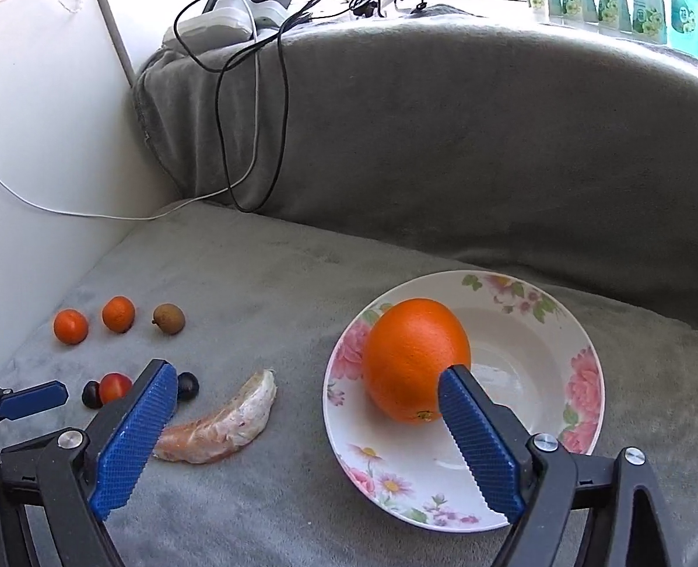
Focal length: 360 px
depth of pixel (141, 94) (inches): 14.2
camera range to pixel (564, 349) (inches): 8.3
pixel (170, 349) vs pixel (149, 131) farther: pixel (149, 131)
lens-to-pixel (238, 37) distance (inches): 12.1
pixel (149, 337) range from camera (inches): 11.9
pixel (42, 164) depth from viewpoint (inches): 11.7
